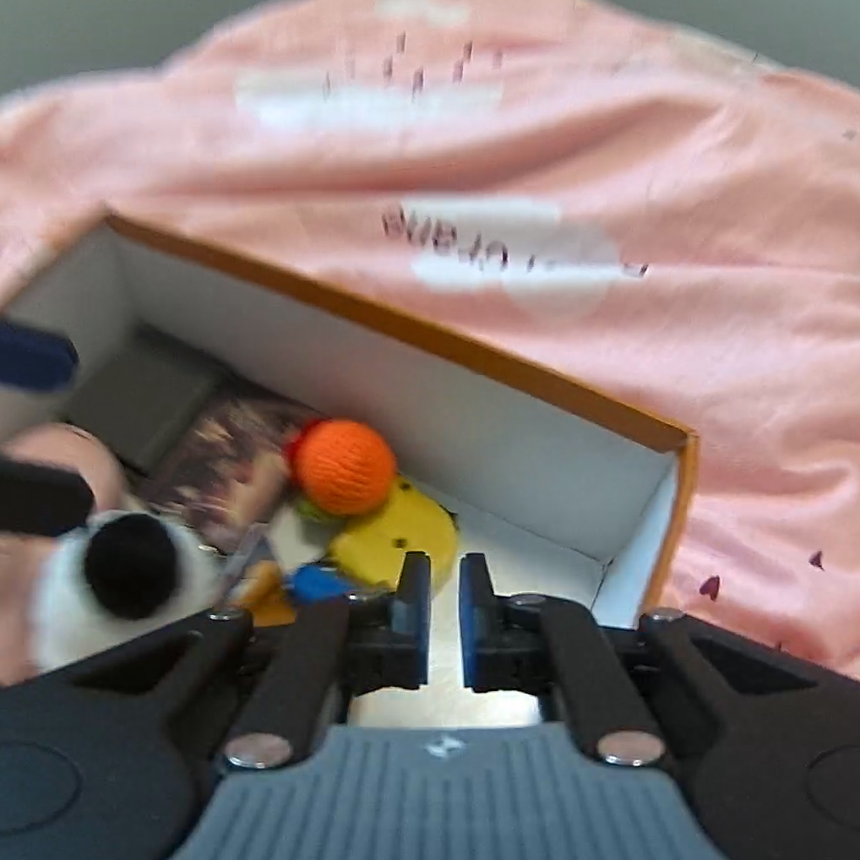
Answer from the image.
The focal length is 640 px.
Q1. What's the camera's distance to the orange crochet ball at <345, 465>?
A1. 0.271 metres

Q2. Between the black-and-white plush at <133, 579> and the pink duvet at <752, 203>, what's closest to the camera?
A2. The black-and-white plush

Q3. How wide is the orange crochet ball at <345, 465> where the fingers would close on it?
A3. 0.045 metres

Q4. What depth does the camera see the orange-rimmed box at <424, 344> at?
A4. 0.236 metres

